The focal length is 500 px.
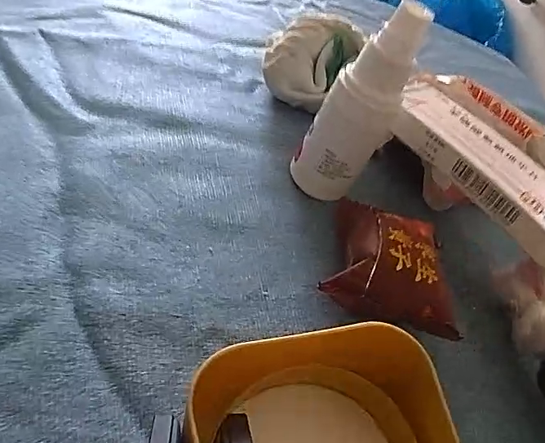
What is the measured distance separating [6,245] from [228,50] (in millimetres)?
210

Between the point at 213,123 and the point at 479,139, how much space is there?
0.133m

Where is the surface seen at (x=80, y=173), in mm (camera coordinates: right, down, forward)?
(-77, -21, 193)

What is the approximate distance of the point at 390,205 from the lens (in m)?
0.251

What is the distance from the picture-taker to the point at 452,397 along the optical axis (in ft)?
0.584

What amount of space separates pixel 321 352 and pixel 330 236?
0.093m

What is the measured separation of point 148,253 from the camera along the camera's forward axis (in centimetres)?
17.6

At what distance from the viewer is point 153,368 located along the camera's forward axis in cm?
14.5

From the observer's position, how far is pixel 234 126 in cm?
25.3

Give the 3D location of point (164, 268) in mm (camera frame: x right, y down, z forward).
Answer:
(-38, 16, 174)

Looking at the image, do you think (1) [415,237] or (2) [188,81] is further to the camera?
(2) [188,81]

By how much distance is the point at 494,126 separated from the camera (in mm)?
298

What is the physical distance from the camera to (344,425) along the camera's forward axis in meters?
0.132

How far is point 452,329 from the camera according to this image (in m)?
0.167

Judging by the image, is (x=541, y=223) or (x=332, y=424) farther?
(x=541, y=223)

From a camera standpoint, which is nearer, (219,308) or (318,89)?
(219,308)

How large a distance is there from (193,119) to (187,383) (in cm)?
14.3
